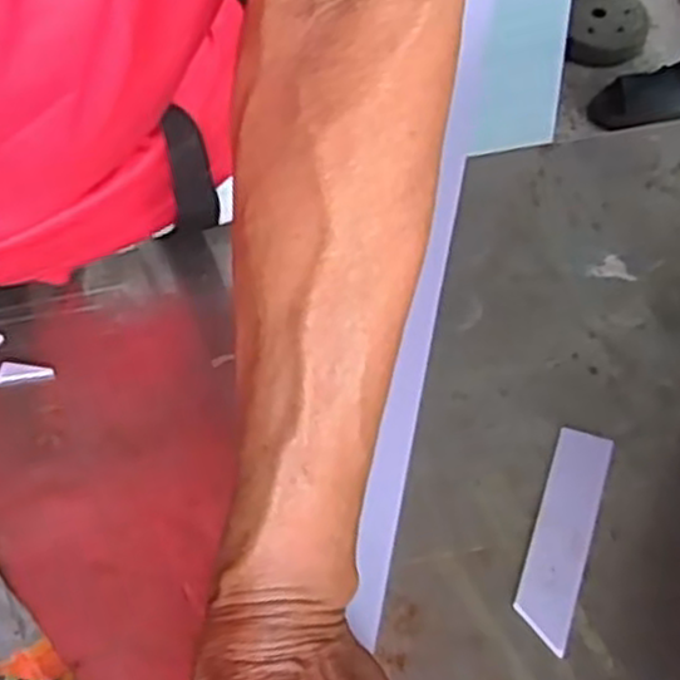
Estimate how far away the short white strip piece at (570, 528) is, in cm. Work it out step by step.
Edge pixels: (589, 433), (540, 639)
Physical size ≈ 10.0 cm
Size in pixels = √((589 - 540)² + (639 - 433)²) = 212 px
Focal length ≈ 920 px
Distance from the camera = focal length · physical size / size in pixels = 920 · 10.0 / 212 = 43.4 cm
